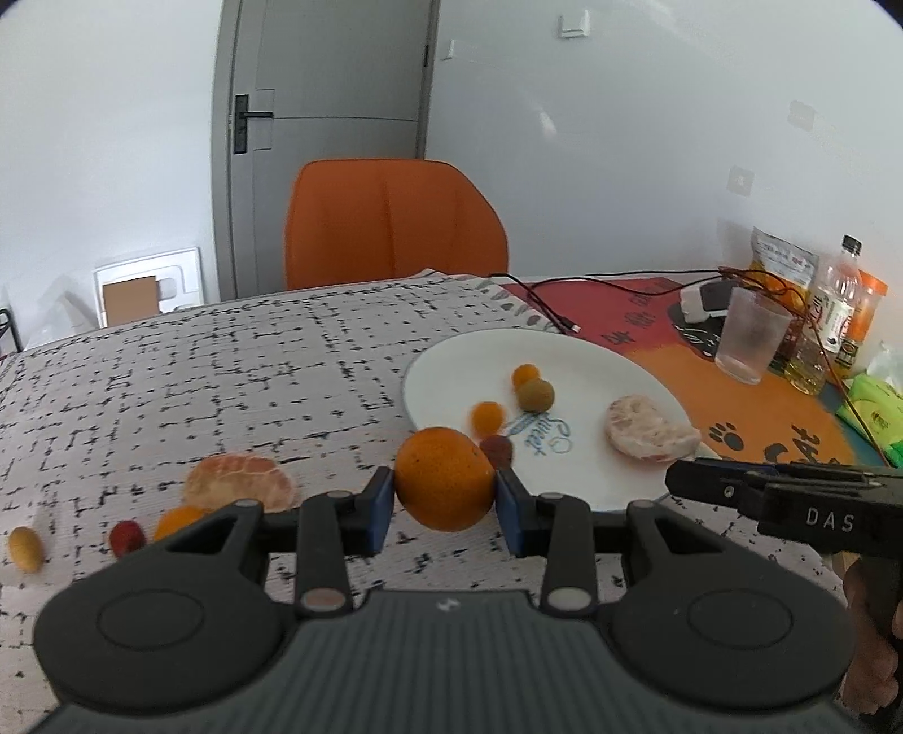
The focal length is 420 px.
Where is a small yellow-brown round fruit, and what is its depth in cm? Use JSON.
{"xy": [537, 393], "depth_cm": 30.9}
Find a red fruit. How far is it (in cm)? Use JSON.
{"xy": [127, 536], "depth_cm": 16.1}
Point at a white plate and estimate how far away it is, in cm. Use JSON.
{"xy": [562, 449], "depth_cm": 28.4}
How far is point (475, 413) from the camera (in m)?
0.291
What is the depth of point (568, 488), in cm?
25.3
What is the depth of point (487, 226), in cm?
84.3
